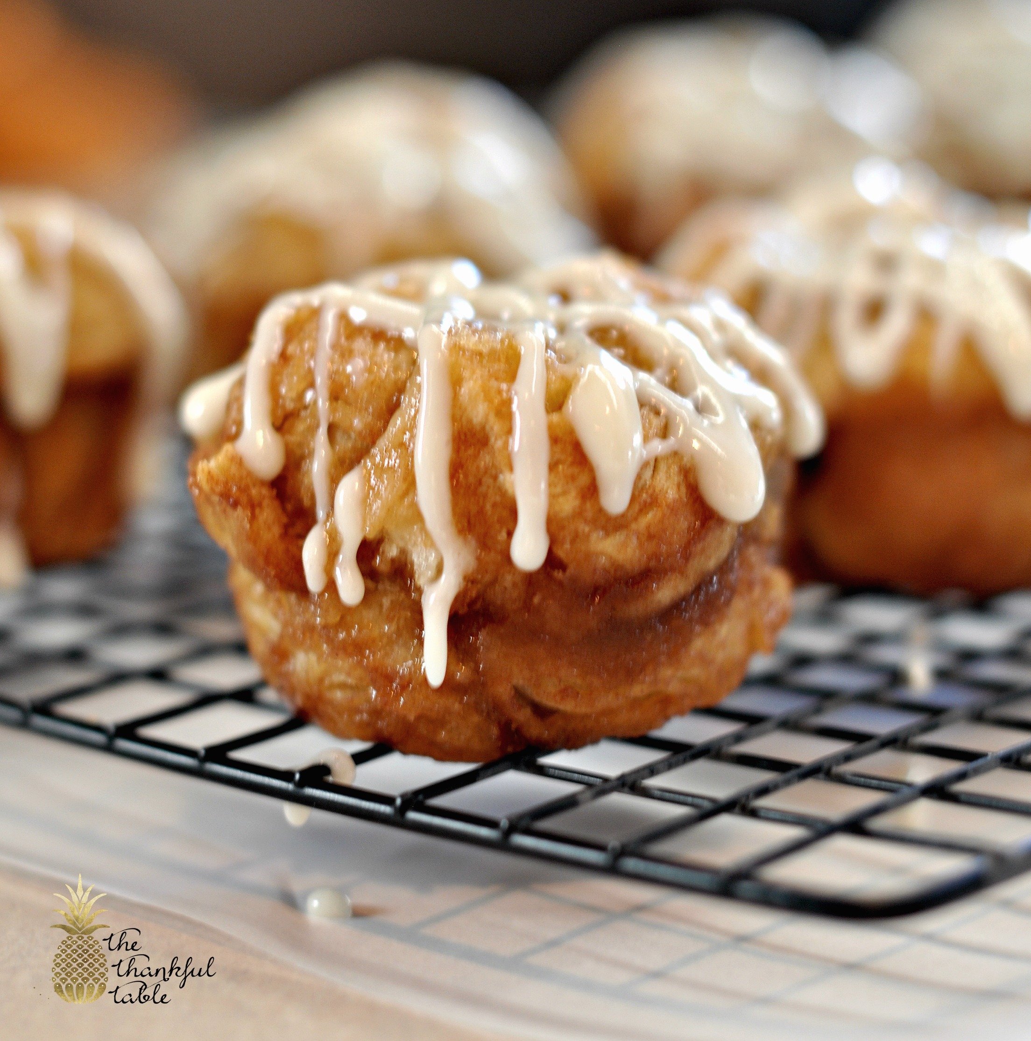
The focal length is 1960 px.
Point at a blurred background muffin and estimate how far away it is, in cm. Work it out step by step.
Position in the image: (359, 192)
Endpoints: (156, 242), (556, 148)
Size in the image = sqrt((556 - 156)**2 + (242 - 148)**2) = 411 px
Physical size ~ 7.3 cm
Depth = focal length * physical size / size in the image = 1960 * 7.3 / 411 = 34.8 cm
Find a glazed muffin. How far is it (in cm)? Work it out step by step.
Position in the image: (500, 499)
Endpoints: (198, 509), (786, 488)
Size in the image = sqrt((786 - 198)**2 + (509 - 488)**2) = 588 px
Physical size ~ 6.0 cm
Depth = focal length * physical size / size in the image = 1960 * 6.0 / 588 = 20.0 cm
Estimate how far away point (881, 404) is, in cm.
24.8
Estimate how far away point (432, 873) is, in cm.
19.6
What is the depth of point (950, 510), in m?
0.251
